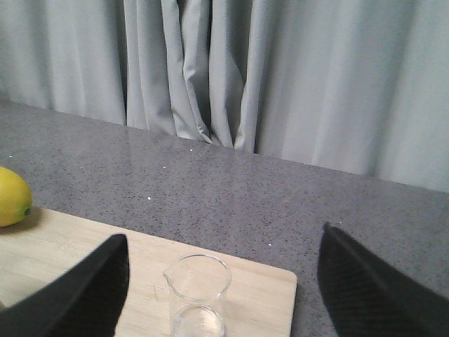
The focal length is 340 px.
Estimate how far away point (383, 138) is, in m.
0.605
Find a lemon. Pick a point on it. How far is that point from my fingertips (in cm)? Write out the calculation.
Where the fingertips would meet: pixel (229, 254), depth ≈ 11.7 cm
Lemon: pixel (16, 198), depth ≈ 36.7 cm
Ahead = object depth − fingertip depth = 36.7 − 11.7 = 25.0 cm
Right of the fingertips ≈ -22.4 cm
Down from the fingertips ≈ 0.8 cm
Straight-line distance = √(ahead² + right² + down²) = √(25.0² + (-22.4)² + 0.8²) = 33.6 cm
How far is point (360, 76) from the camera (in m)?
0.561
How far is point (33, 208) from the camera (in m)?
0.419
